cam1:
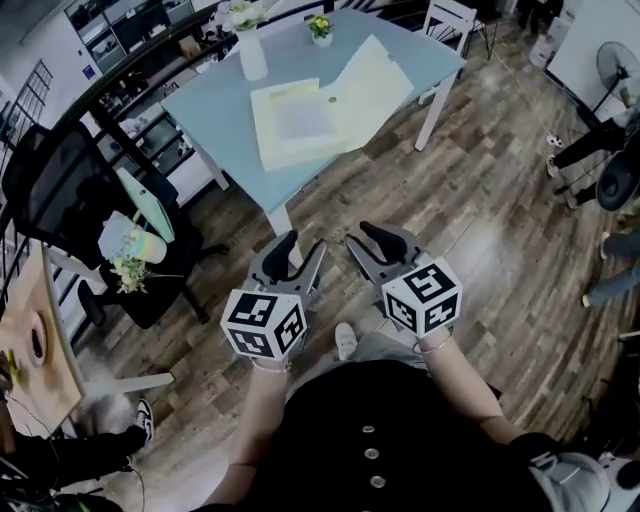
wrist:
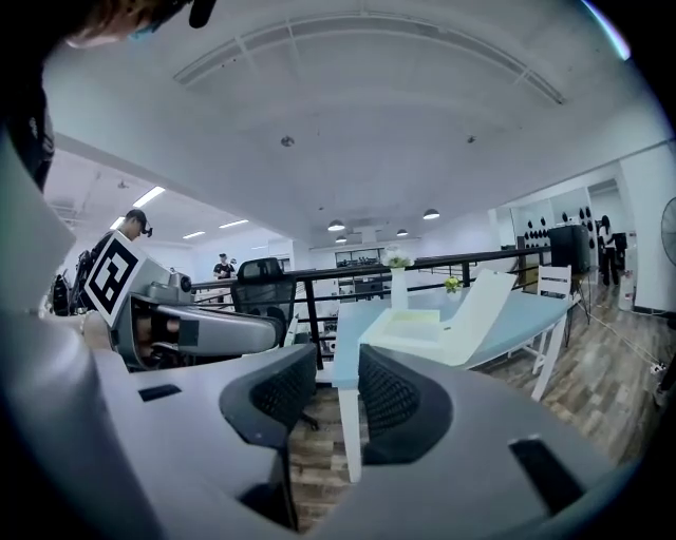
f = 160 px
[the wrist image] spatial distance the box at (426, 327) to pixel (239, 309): 125 cm
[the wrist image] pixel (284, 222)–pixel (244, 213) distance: 163 cm
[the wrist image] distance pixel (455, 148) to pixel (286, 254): 599 cm
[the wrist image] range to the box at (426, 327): 57 cm
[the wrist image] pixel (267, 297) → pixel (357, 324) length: 74 cm
